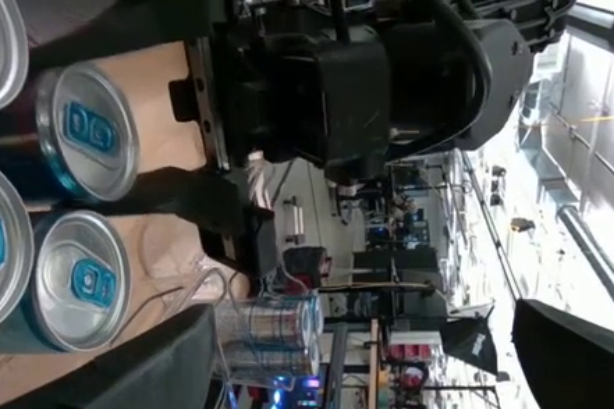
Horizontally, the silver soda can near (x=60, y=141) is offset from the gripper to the left.
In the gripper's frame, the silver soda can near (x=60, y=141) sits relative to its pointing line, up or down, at 4 cm up.
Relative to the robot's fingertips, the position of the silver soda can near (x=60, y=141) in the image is higher.
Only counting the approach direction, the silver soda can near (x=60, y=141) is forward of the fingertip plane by 6 cm.
